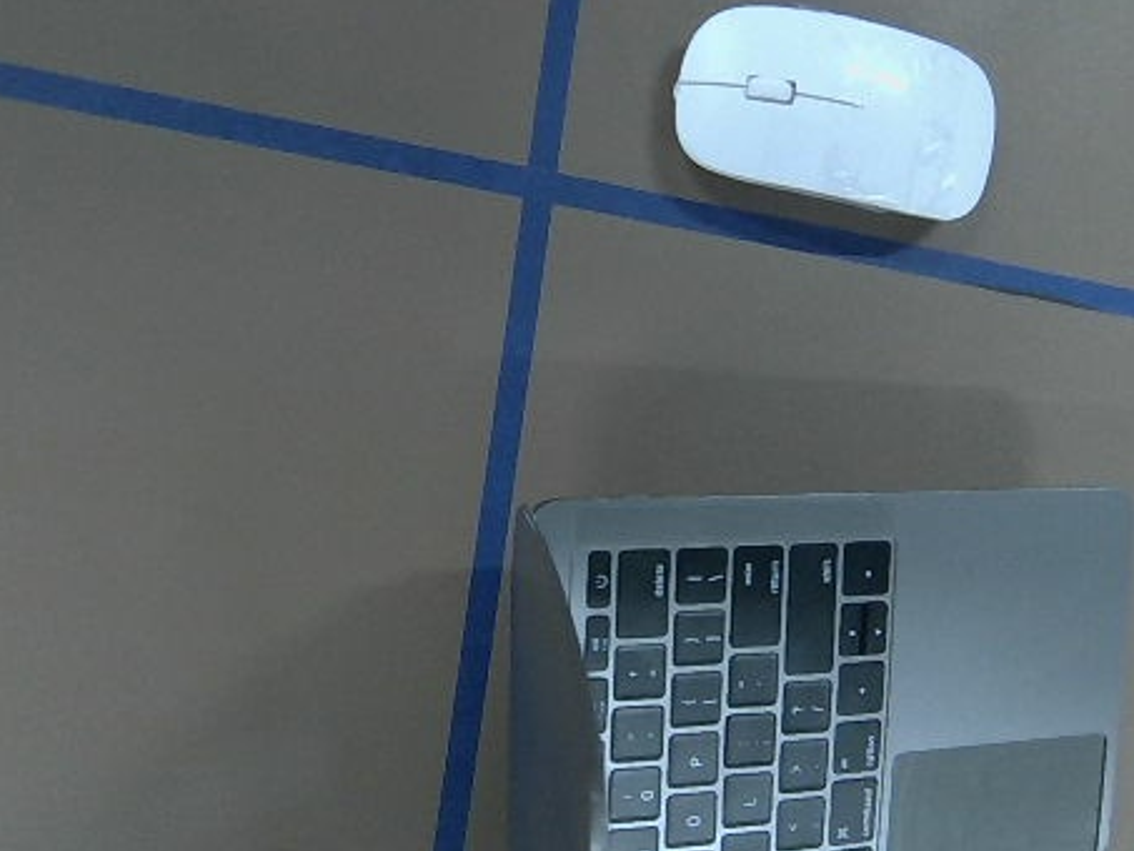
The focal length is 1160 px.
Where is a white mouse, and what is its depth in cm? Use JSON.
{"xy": [867, 113], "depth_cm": 37.3}
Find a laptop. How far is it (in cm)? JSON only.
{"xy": [817, 724], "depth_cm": 33.8}
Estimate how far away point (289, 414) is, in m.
0.362
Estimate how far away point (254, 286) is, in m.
0.359
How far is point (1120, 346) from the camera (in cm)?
41.9
